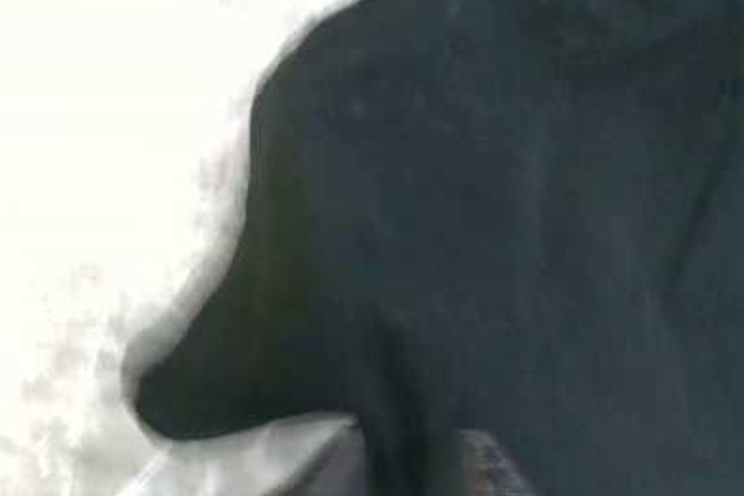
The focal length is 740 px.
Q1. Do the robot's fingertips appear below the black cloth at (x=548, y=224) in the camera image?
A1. Yes.

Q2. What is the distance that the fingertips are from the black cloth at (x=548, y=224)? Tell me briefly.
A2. The straight-line distance between the gripper tips and the black cloth at (x=548, y=224) is 176 mm.

